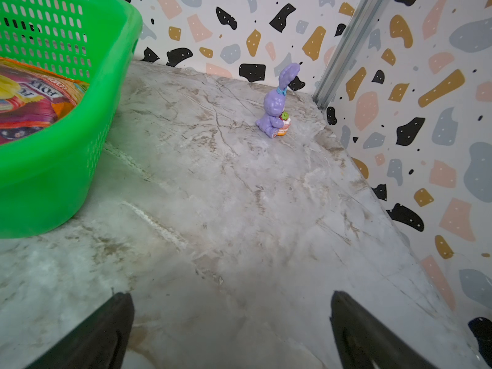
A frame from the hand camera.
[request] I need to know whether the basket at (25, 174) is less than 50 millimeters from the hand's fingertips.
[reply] nope
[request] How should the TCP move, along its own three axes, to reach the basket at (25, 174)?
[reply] left 84 millimeters / up 54 millimeters / forward 13 millimeters
